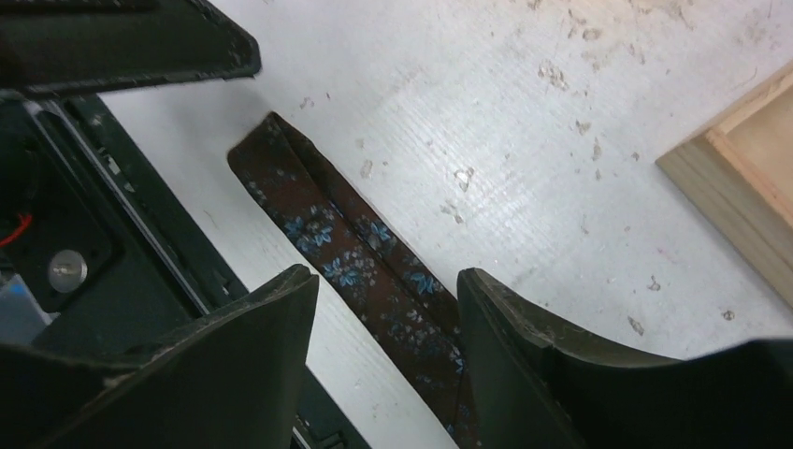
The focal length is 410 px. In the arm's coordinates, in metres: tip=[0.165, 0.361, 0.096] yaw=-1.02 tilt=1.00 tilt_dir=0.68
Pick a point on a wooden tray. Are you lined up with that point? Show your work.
Wooden tray: pixel (730, 167)
Going straight down, the gripper lands at: (417, 273)
Offset right in the image ≈ 0.143 m
Offset up in the image ≈ 0.045 m
Image right, in the arm's axes = (cos(yaw), sin(yaw)) = (cos(-1.02), sin(-1.02)) = (0.523, -0.852)
Image up, in the arm's axes = (-sin(yaw), cos(yaw)) = (0.852, 0.523)
Move = offset right · image right + offset up · image up = 0.143 · (0.523, -0.852) + 0.045 · (0.852, 0.523) = (0.113, -0.098) m
Target = tip + move = (0.165, 0.361) + (0.113, -0.098) = (0.278, 0.263) m
Distance to move = √(0.113² + (-0.098)²) = 0.150 m
Lined up (within 0.02 m)? 0.150 ≥ 0.02, so no
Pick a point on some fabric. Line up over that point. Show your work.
Fabric: pixel (386, 285)
Going straight down, the gripper lands at: (417, 273)
Offset right in the image ≈ -0.017 m
Offset up in the image ≈ -0.007 m
Image right, in the arm's axes = (cos(yaw), sin(yaw)) = (cos(-1.02), sin(-1.02)) = (0.523, -0.852)
Image up, in the arm's axes = (-sin(yaw), cos(yaw)) = (0.852, 0.523)
Move = offset right · image right + offset up · image up = -0.017 · (0.523, -0.852) + (-0.007) · (0.852, 0.523) = (-0.015, 0.011) m
Target = tip + move = (0.165, 0.361) + (-0.015, 0.011) = (0.150, 0.372) m
Distance to move = √((-0.015)² + 0.011²) = 0.019 m
Lined up before the move (within 0.02 m)? 0.019 < 0.02, so yes
